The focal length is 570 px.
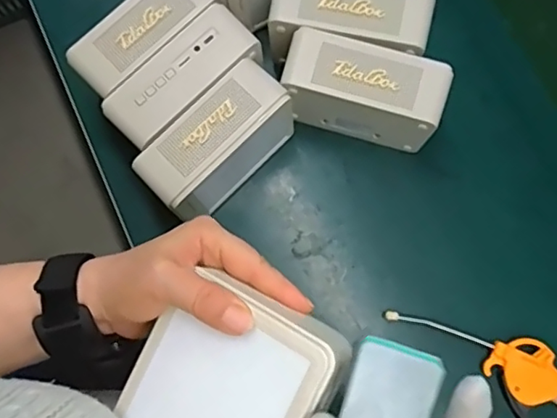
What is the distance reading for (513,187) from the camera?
0.564 metres

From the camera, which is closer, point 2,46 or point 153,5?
point 153,5

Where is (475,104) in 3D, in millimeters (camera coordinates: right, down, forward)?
(197, -104, 574)

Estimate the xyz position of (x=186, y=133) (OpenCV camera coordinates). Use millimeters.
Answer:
(-76, -61, 469)

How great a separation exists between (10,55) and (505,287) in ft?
4.606

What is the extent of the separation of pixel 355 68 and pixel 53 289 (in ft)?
0.959

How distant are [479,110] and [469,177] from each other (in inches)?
2.74

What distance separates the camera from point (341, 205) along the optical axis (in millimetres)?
569

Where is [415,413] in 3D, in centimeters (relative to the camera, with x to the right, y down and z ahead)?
(6.7, 10.0, 28.0)

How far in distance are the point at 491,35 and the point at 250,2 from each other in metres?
0.260

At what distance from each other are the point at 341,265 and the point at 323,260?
1.9 centimetres

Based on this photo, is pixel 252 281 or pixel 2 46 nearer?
pixel 252 281

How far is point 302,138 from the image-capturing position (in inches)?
22.90

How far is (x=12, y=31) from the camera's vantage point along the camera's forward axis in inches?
56.71

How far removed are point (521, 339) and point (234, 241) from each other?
0.322 meters

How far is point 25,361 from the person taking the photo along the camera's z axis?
1.129 ft

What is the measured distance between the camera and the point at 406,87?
0.471 m

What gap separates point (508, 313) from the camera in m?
0.542

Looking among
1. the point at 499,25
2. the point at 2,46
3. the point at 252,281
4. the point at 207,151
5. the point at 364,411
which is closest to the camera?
the point at 364,411

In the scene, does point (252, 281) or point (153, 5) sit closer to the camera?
point (252, 281)

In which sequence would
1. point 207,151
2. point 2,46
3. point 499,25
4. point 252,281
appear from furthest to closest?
1. point 2,46
2. point 499,25
3. point 207,151
4. point 252,281

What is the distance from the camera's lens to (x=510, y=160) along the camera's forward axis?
56.9 centimetres

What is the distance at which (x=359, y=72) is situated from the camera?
474mm
